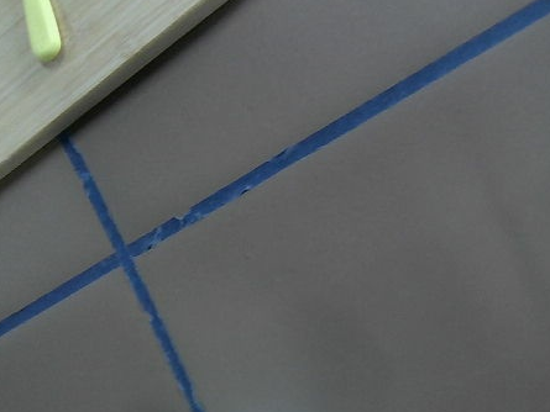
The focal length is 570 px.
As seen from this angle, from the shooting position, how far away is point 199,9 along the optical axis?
35.4 centimetres

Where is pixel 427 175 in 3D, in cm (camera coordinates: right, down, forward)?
(8.6, -1.7, 32.2)

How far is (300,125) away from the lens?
1.135 ft

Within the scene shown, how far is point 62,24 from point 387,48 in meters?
0.21

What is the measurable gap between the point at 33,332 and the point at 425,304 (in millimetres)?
275

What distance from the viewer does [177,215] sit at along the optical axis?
37.3 cm

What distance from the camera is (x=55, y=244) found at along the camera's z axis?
404 mm

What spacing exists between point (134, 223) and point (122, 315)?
63 millimetres

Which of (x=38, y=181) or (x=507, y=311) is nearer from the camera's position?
(x=507, y=311)

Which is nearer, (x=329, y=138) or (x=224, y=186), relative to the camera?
(x=329, y=138)

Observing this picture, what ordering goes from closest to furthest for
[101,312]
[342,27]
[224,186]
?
[342,27] < [224,186] < [101,312]

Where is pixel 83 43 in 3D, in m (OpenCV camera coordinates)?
(-0.124, -0.105, 0.378)

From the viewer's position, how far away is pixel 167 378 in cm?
37.4

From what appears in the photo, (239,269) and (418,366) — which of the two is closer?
(418,366)

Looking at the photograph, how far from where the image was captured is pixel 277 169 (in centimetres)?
35.1

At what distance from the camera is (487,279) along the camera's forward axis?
1.017ft

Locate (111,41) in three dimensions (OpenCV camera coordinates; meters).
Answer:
(-0.104, -0.105, 0.371)

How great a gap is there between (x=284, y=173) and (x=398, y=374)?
0.14 meters

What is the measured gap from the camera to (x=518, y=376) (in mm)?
304

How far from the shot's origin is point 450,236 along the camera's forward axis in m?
0.32

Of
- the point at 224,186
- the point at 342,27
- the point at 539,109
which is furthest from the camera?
the point at 224,186

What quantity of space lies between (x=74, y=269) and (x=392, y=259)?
0.22 m

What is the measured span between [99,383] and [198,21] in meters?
0.25
